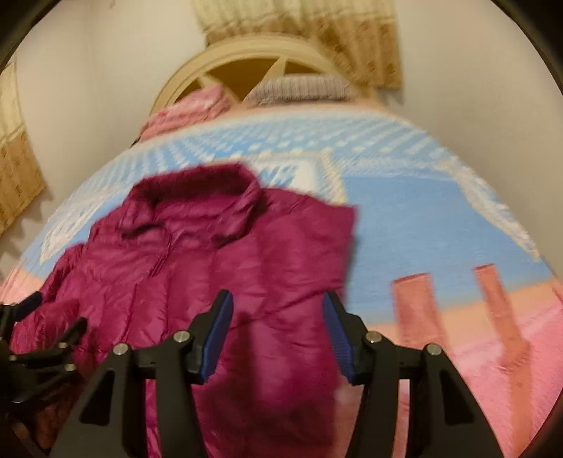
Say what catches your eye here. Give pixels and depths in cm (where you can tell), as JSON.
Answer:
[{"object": "bed", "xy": [404, 218], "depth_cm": 25.0}, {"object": "collar", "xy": [197, 187], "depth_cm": 30.4}, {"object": "cream headboard", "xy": [246, 53]}, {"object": "magenta puffer jacket", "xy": [210, 253], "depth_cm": 21.4}, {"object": "pink pillow", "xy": [190, 109], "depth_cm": 102.5}]

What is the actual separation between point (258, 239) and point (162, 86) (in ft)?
6.140

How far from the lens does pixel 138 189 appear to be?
29.6 centimetres

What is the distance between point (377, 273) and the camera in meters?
0.200

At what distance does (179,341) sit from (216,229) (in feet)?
0.603

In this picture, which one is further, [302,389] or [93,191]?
[93,191]

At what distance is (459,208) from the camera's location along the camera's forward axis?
0.813ft

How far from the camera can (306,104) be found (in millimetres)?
971

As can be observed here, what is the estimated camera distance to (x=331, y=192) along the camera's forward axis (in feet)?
1.024

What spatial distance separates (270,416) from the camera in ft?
0.308

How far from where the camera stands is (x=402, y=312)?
16.2 cm

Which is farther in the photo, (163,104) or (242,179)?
(163,104)

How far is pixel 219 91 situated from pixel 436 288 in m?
1.610

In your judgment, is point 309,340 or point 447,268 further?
point 447,268

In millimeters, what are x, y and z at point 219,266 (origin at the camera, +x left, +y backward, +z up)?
(50, -186, -23)

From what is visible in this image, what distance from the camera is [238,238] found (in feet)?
0.720

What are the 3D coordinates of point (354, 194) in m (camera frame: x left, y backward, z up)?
(-0.117, -0.301, 0.068)

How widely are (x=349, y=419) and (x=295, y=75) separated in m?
1.439
